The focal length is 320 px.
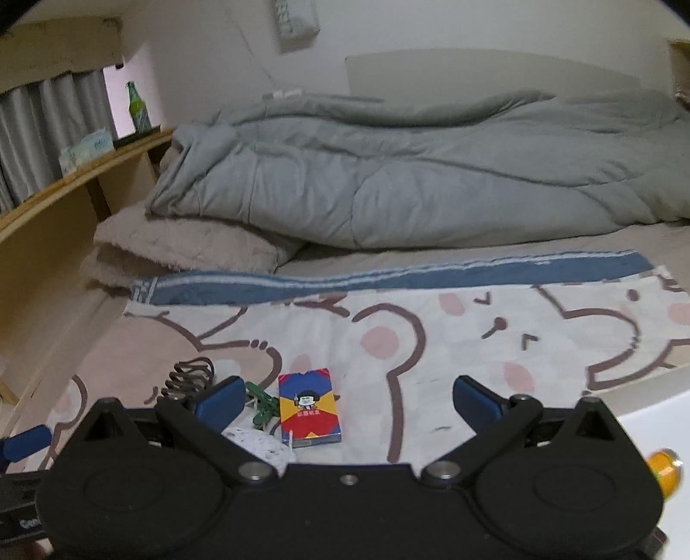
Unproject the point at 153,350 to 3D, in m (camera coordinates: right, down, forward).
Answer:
(-0.306, 0.079, 0.423)

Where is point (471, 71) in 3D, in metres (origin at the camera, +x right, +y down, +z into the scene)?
(0.382, -0.730, 0.787)

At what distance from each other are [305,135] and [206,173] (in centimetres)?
24.1

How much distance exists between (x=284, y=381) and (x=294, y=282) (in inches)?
8.25

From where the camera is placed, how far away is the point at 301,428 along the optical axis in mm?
297

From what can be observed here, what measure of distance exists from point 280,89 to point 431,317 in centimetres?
95.1

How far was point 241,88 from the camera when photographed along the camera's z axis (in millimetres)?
893

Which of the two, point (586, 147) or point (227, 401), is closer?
point (227, 401)

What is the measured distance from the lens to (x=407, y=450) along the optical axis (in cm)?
27.4

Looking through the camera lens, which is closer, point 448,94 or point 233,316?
point 233,316

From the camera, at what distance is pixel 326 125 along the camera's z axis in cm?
66.1

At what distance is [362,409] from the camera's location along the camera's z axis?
0.322m

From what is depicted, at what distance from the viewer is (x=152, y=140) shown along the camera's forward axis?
0.733m

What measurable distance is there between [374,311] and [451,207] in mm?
262

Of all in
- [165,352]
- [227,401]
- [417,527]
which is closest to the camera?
[417,527]

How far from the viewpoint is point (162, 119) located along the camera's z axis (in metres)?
0.956

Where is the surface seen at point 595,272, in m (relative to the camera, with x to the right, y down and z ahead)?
(0.389, -0.043, 0.403)

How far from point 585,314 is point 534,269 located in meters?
0.118

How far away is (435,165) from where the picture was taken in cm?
57.4

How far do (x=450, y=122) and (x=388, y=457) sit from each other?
78.6cm

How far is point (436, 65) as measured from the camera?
795 mm

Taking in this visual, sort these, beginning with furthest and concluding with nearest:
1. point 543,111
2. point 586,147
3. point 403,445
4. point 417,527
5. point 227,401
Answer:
point 543,111, point 586,147, point 403,445, point 227,401, point 417,527

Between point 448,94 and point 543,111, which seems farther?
point 448,94
